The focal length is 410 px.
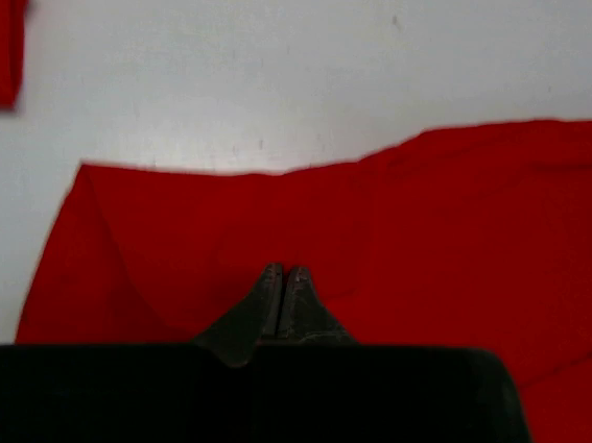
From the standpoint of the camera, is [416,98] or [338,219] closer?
[338,219]

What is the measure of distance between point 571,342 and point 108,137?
1.255 ft

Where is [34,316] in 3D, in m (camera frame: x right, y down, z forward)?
(-0.143, 0.052, 0.224)

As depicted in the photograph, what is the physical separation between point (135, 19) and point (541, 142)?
0.309 m

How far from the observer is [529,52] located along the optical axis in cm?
33.8

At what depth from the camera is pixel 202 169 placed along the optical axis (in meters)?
0.254

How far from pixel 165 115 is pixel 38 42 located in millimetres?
77

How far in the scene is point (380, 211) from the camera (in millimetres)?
281

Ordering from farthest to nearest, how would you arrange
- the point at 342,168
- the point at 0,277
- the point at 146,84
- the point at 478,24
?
the point at 478,24, the point at 342,168, the point at 146,84, the point at 0,277

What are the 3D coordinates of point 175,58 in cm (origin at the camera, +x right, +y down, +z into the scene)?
(-7.3, -10.0, 25.3)

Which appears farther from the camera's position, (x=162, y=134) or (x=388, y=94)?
(x=388, y=94)

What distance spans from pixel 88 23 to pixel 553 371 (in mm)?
417

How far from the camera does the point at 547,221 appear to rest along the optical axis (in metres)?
0.331

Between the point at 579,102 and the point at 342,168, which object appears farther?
the point at 579,102

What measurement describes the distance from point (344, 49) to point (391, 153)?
80 millimetres

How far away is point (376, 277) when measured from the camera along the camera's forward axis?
0.278 meters

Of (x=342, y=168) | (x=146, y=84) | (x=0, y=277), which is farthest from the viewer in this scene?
(x=342, y=168)

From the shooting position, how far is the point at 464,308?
302mm

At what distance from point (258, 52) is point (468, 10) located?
0.178 metres

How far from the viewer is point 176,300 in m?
0.238

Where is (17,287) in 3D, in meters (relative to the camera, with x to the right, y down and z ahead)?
(-0.151, 0.036, 0.222)

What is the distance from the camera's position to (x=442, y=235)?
29.8cm

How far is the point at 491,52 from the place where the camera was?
1.067 ft
